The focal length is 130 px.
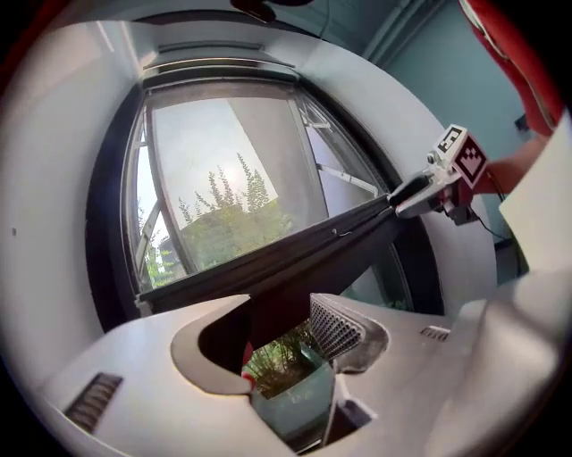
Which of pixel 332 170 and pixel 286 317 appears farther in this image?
pixel 332 170

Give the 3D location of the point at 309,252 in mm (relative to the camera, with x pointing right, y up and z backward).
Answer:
(41, -40, -217)

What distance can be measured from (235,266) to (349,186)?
22.63 inches

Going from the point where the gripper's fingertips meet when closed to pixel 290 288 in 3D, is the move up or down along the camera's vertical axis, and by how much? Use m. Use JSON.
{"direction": "down", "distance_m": 0.037}

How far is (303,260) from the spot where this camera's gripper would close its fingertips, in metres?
0.098

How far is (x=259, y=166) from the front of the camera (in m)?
0.553

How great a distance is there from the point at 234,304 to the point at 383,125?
65.0cm

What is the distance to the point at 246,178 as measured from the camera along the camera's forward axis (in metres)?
0.530

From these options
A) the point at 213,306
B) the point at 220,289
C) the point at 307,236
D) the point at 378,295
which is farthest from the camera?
the point at 378,295

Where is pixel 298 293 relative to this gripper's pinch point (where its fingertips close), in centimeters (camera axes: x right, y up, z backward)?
(1.4, -4.7, -8.5)

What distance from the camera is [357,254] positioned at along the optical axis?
0.262 m

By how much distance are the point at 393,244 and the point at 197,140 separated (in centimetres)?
86.5

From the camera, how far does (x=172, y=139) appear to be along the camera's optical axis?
37.2 cm

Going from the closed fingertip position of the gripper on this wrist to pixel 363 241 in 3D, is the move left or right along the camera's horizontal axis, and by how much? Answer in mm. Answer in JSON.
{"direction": "right", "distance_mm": 169}

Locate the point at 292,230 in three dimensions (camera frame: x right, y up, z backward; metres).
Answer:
(0.039, -0.014, -0.654)

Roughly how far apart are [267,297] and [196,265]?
0.427m

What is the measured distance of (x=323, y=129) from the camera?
0.531m

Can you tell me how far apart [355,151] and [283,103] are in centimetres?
48.8

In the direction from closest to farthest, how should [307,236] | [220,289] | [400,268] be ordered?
1. [220,289]
2. [307,236]
3. [400,268]

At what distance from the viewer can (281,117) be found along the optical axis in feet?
1.896

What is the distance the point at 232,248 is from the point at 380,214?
524 mm

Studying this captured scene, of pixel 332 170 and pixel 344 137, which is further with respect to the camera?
pixel 332 170

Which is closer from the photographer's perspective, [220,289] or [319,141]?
[220,289]

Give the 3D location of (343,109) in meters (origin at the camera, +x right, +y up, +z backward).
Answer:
(0.248, 0.500, -0.435)

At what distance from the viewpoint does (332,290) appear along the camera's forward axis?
0.720 ft

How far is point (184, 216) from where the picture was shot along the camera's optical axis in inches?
16.90

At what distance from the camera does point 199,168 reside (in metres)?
0.440
